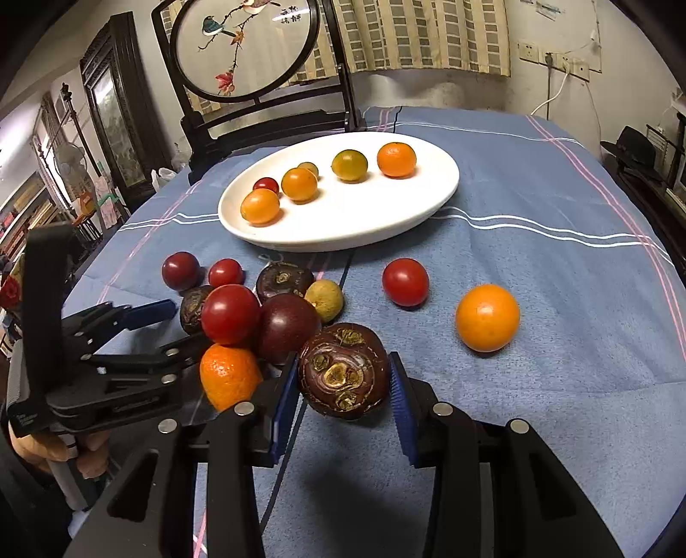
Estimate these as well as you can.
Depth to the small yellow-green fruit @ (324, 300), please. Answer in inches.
It's roughly 6.4 inches from the lens.

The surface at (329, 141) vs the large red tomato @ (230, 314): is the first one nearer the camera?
No.

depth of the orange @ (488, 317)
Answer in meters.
0.121 meters from the camera.

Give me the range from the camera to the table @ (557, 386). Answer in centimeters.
I'd say 10.8 centimeters.

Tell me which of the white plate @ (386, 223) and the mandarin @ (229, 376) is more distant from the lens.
The white plate, I'd say.

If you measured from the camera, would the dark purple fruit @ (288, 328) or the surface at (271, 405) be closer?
The surface at (271, 405) is in front.

